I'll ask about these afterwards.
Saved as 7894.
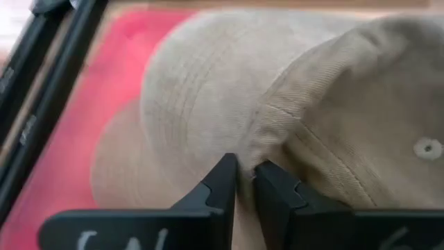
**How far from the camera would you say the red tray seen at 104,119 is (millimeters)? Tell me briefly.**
Roughly 209 millimeters.

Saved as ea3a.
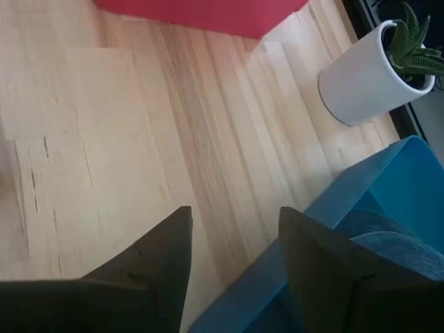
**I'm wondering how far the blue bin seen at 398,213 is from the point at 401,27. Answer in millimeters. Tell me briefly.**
171 millimeters or so.

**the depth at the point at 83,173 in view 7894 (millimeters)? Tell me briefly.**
I'd say 194 millimeters.

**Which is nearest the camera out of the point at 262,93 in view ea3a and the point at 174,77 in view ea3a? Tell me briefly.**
The point at 174,77 in view ea3a is the nearer one.

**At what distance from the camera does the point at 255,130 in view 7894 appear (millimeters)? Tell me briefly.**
About 100 millimeters.

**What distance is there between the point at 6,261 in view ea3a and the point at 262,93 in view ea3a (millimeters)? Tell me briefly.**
Somewhere around 234 millimeters.

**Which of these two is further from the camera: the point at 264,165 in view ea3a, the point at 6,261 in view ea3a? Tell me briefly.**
I think the point at 264,165 in view ea3a.

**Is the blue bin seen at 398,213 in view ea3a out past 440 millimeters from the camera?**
No.

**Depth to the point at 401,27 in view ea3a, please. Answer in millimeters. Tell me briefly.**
It's roughly 265 millimeters from the lens.

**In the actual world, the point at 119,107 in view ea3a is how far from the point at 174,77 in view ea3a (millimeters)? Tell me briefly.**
roughly 55 millimeters

